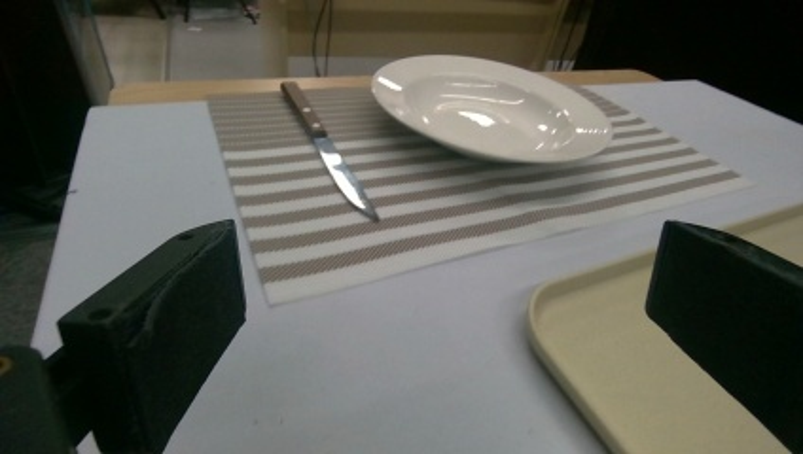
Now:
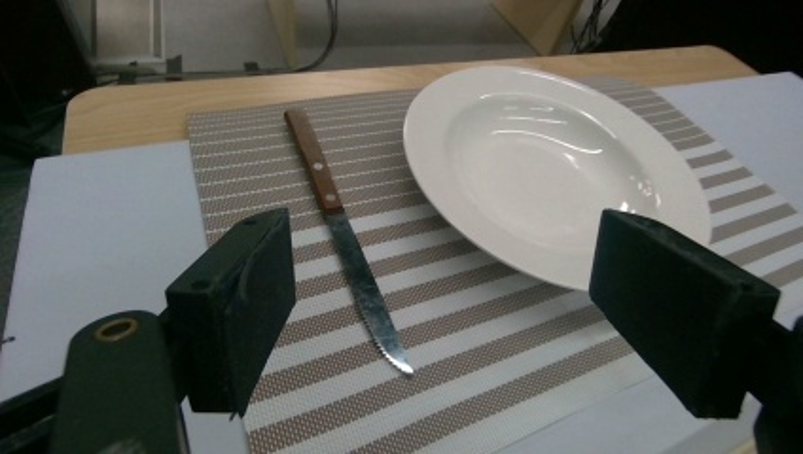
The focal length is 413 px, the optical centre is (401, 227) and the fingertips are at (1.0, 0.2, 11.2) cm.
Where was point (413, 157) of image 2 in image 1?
[382, 98]
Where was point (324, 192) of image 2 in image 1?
[311, 122]
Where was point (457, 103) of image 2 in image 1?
[415, 74]
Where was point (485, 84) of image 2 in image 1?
[438, 66]
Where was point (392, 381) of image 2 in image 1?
[363, 223]
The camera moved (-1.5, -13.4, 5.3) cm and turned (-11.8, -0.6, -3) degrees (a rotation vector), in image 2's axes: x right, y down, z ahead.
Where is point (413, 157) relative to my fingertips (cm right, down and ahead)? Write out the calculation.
Same point in image 1: (382, 98)
Lens distortion: small
With the camera's turn undone = (382, 98) rotated by (11.8, 0.6, 3) degrees = (395, -4)
Shift in y = -4 - 157 = -161 px
Pixels from centre = -4 - 227 = -231 px
Depth = (focal length * move down - pixels from centre * move ahead) / shift = (413 * (-13.4) - (-231) * 5.3) / (-161) = (-5534.2 - (-1224.3)) / (-161) = -4309.9 / (-161) = 26.8 cm
Right of the camera = (x - centre x) * depth / focal length = (413 - 401) * 26.8 / 413 = 0.8 cm
Down from the camera = (y - centre y) * depth / focal length = (157 - 227) * 26.8 / 413 = -4.5 cm
Offset = (right, down, depth) - fingertips = (0.8, -4.5, 26.8) - (1.0, 0.2, 11.2) = (-0.2, -4.7, 15.6) cm
If I closed now, would that point be between the fingertips? no
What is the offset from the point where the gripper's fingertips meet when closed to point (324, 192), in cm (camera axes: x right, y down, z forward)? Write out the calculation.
Same point in image 1: (311, 122)
Lens distortion: small
With the camera's turn undone = (311, 122) rotated by (11.8, 0.6, 3) degrees = (317, 20)
Shift in y = 20 - 192 = -172 px
Pixels from centre = 20 - 227 = -207 px
Depth = (focal length * move down - pixels from centre * move ahead) / shift = (413 * (-13.4) - (-207) * 5.3) / (-172) = (-5534.2 - (-1097.1)) / (-172) = -4437.1 / (-172) = 25.8 cm
Right of the camera = (x - centre x) * depth / focal length = (324 - 401) * 25.8 / 413 = -4.8 cm
Down from the camera = (y - centre y) * depth / focal length = (192 - 227) * 25.8 / 413 = -2.2 cm
Offset = (right, down, depth) - fingertips = (-4.8, -2.2, 25.8) - (1.0, 0.2, 11.2) = (-5.8, -2.4, 14.6) cm
If I closed now, would that point be between the fingertips? no
